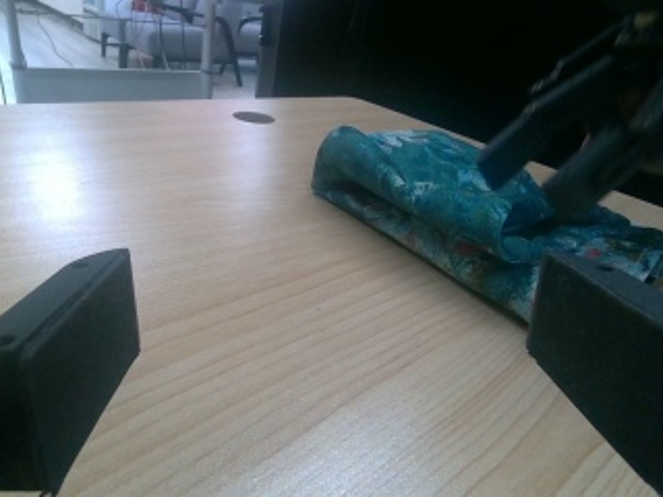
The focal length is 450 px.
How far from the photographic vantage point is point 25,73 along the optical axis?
0.961 m

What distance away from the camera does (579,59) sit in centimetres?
26.7

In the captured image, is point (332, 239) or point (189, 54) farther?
point (189, 54)

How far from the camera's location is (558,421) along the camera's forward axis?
0.182 m

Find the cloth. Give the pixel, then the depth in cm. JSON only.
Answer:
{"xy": [431, 195], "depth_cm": 25.7}

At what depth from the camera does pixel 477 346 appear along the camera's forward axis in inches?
8.45

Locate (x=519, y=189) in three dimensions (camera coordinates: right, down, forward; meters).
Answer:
(0.104, -0.033, 0.260)

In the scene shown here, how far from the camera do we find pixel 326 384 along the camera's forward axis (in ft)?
0.573

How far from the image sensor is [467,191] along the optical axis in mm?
253

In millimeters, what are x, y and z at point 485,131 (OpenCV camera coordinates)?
(274, -210, 831)

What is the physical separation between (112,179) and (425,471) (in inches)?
10.59

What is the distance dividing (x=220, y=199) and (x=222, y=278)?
3.83 inches

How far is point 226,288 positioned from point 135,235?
7.0 centimetres

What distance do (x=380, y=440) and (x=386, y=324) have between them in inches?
2.64

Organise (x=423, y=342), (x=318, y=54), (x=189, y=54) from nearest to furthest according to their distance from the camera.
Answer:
(x=423, y=342) < (x=318, y=54) < (x=189, y=54)

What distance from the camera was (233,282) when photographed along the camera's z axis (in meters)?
0.222

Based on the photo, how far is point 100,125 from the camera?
1.308 ft

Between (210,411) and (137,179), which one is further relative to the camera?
(137,179)
